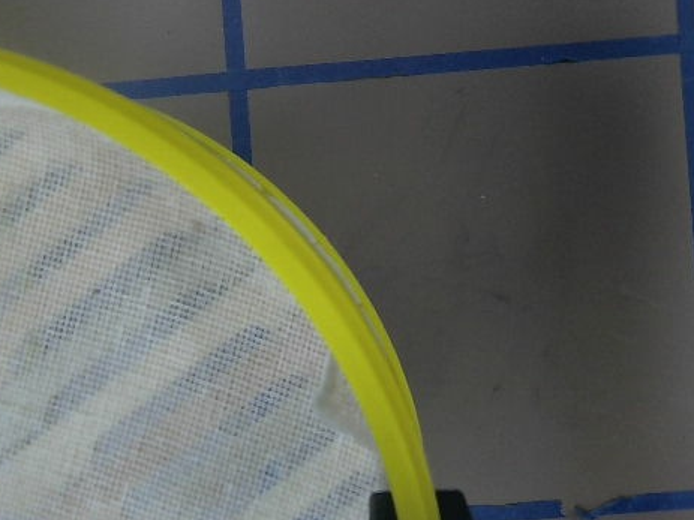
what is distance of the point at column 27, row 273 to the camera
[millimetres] 165 millimetres, roughly.
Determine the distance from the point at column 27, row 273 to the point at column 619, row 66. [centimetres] Close to 30.5 centimetres.
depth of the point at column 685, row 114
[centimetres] Approximately 35.2 centimetres.
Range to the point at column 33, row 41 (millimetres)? Estimated at 371 millimetres.
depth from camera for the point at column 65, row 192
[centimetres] 15.9 centimetres, roughly.
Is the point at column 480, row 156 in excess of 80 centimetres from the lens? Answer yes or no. no
